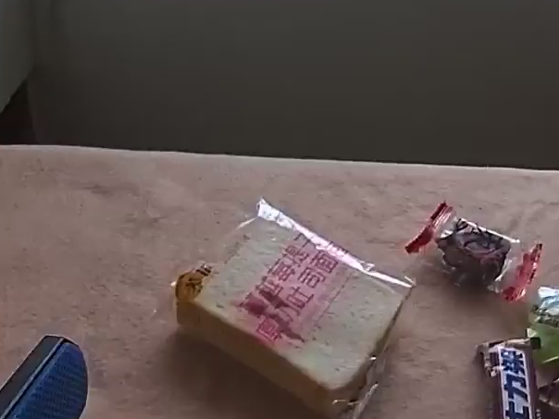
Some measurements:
<question>What's the grasp width for the bread slice located at <289, 304>?
(a) 0.06 m (b) 0.10 m</question>
<answer>(b)</answer>
<question>What depth does the camera see the bread slice located at <289, 304> at?
(a) 0.52 m (b) 0.29 m</question>
<answer>(b)</answer>
